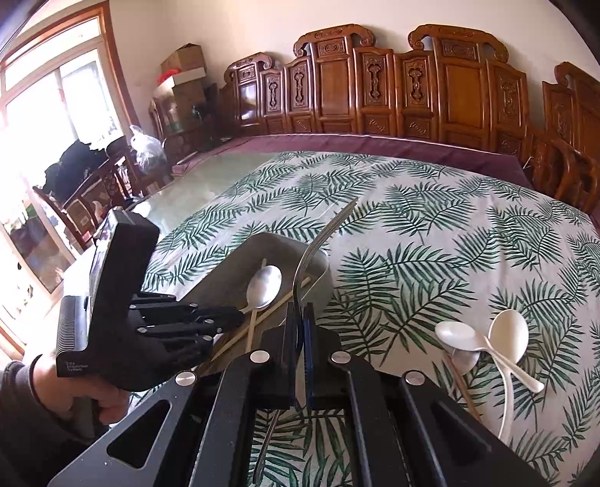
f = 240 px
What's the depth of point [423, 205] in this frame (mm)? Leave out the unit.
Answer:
370
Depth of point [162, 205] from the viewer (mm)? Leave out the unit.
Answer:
633
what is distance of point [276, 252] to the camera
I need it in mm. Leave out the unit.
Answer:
312
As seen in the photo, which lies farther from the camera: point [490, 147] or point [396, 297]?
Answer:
point [490, 147]
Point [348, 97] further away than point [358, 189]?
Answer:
yes
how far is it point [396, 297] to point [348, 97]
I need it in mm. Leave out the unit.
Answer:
1221
